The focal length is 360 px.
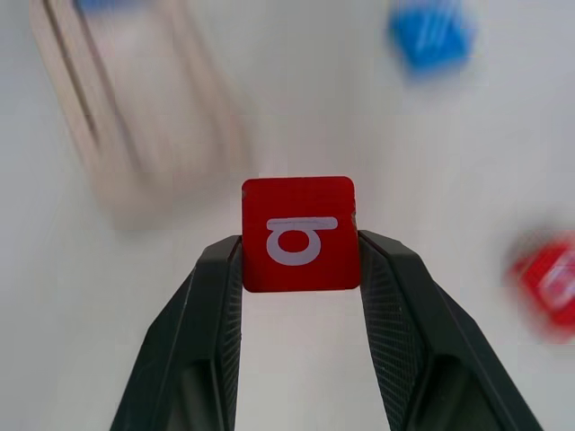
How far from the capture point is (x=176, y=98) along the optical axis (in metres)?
0.162

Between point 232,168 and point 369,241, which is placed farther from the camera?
point 232,168

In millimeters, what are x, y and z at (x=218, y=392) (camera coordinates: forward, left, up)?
(62, 11, -31)

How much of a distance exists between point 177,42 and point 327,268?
13.4 cm

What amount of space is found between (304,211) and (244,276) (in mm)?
24

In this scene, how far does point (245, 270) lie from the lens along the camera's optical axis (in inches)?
3.75

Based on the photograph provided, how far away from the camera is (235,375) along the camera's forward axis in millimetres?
74

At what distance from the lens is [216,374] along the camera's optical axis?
0.059m

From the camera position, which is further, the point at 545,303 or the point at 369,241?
the point at 545,303

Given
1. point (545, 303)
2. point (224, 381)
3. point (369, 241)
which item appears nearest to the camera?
point (224, 381)

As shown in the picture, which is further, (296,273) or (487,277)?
(487,277)

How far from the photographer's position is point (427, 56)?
6.75 inches

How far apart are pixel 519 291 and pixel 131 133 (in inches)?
7.26

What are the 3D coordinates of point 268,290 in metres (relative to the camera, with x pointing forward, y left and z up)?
(0.094, 0.004, -0.020)

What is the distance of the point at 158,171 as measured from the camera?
15.5cm

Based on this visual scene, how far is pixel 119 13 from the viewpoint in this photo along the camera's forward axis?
0.541 ft

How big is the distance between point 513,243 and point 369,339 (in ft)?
0.352

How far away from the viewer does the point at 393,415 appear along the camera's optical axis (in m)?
0.070

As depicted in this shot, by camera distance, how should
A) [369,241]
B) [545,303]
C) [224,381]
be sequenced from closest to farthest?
[224,381] → [369,241] → [545,303]

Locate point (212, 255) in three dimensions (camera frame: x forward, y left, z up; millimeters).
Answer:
(82, 16, -9)

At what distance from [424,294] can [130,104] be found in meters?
0.149

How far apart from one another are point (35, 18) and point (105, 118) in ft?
0.193

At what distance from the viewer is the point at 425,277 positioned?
0.227 ft
